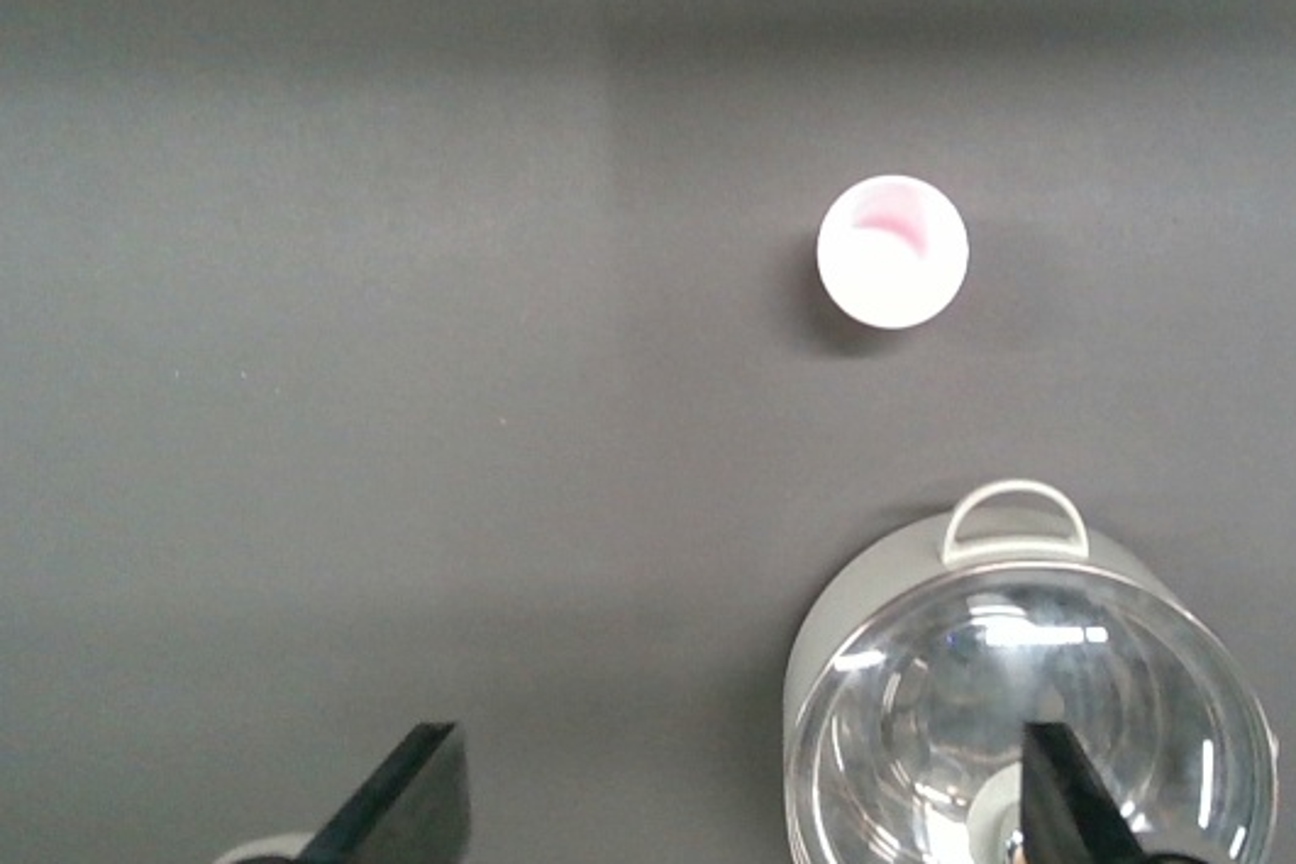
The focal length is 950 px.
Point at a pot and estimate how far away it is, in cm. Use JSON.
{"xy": [943, 689], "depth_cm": 58.8}
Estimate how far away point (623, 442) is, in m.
0.58
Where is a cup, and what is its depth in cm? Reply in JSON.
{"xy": [889, 250], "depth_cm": 55.3}
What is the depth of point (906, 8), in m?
0.56
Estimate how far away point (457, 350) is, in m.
0.57
